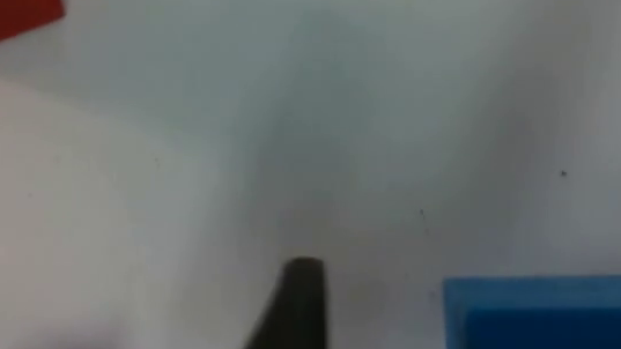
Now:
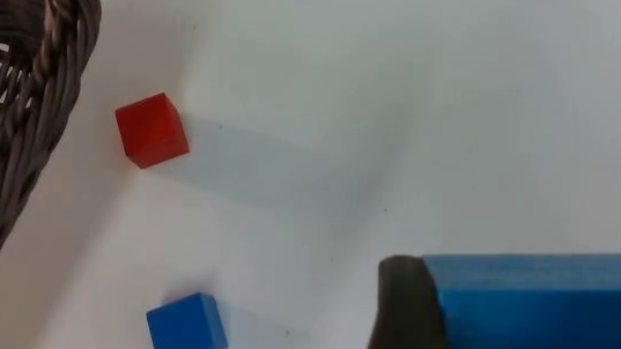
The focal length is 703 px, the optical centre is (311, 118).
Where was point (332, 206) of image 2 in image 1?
[416, 168]
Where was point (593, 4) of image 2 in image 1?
out of view
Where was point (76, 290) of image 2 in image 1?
out of view
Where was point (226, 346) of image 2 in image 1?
out of view
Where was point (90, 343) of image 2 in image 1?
out of view
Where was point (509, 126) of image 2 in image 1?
out of view
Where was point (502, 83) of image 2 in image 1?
out of view
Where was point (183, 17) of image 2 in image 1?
out of view
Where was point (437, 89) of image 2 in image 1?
out of view
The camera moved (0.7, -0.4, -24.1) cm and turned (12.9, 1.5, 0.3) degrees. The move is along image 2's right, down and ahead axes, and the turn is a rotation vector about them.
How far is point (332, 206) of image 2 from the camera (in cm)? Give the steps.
In image 1: (416, 168)
Lens distortion: small
Without the rotation = (416, 168) rotated by (-12.9, -1.5, -0.3) degrees = (402, 331)
Disparity in y = 331 - 206 = 125 px
Pixels from centre = 331 - 118 = 213 px
Depth = (focal length · move down - pixels from centre · move ahead) / disparity = (703 · (-0.4) - 213 · (-24.1)) / 125 = (-281.2 - (-5133.3)) / 125 = 4852.1 / 125 = 38.8 cm
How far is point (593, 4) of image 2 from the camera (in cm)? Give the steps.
In image 1: out of view, so can't triangulate
Estimated depth ≈ 42.1 cm
